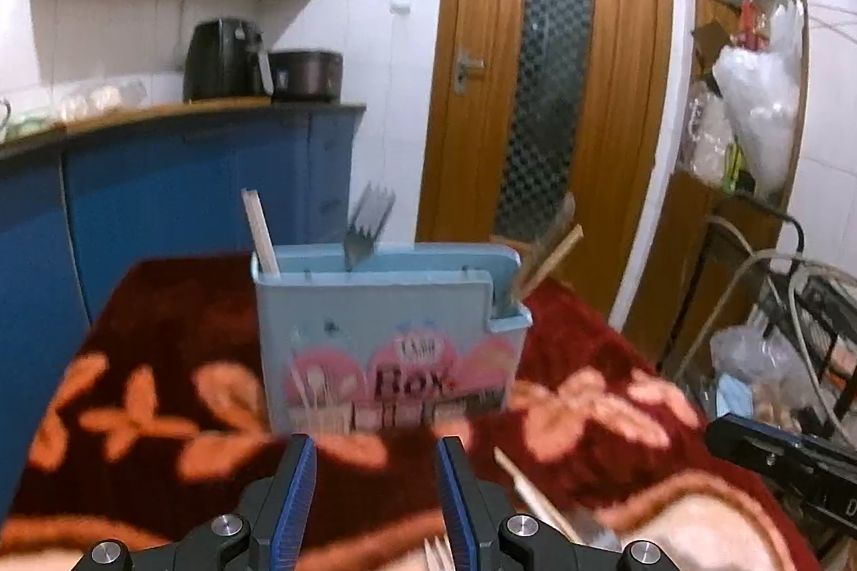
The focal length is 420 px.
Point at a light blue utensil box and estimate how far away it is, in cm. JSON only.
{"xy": [413, 338], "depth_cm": 25.5}
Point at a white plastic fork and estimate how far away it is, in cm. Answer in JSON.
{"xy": [439, 556], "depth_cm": 19.9}
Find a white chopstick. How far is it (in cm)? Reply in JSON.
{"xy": [263, 244], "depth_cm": 26.0}
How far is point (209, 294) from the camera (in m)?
0.426
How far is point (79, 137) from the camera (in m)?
0.469
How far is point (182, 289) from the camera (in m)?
0.429
